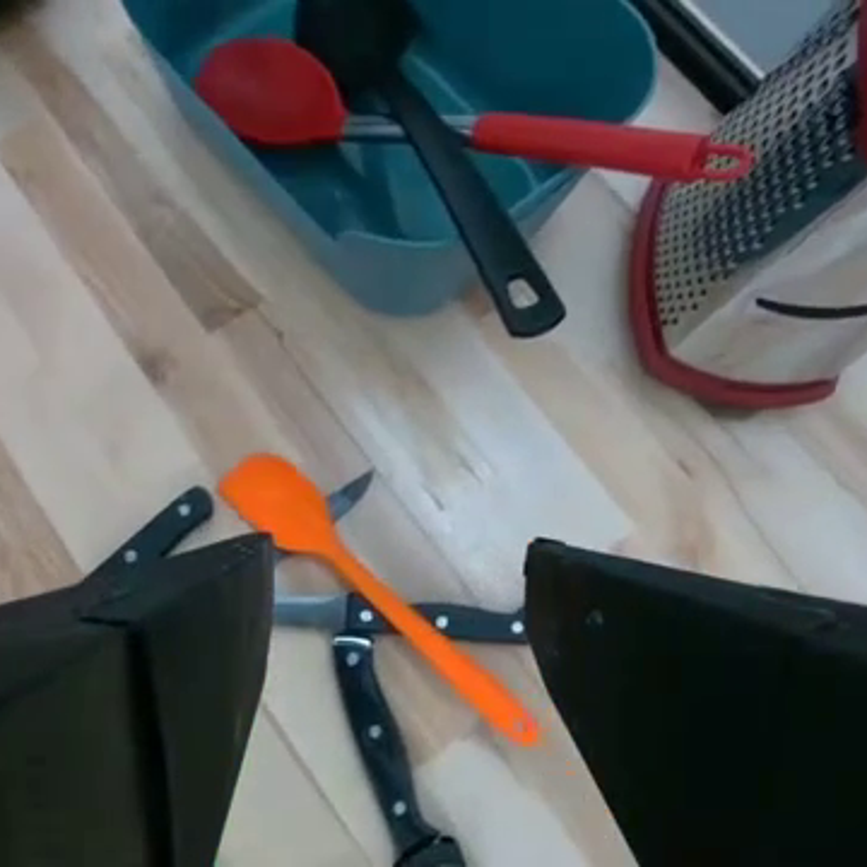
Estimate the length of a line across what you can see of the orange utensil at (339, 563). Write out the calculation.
Actual size ≈ 20.6 cm
Endpoints: (238, 462), (521, 745)
Size in the image = sqrt((521 - 238)^2 + (745 - 462)^2) = 400 px
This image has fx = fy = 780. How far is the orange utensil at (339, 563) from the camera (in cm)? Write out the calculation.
Distance from the camera = focal length * actual size / size in the image = 780 * 20.6 / 400 = 40.2 cm
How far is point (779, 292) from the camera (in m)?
0.356
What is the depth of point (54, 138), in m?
0.500
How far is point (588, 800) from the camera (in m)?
0.392
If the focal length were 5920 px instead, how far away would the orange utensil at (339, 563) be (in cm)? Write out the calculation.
Distance from the camera = focal length * actual size / size in the image = 5920 * 20.6 / 400 = 304.9 cm
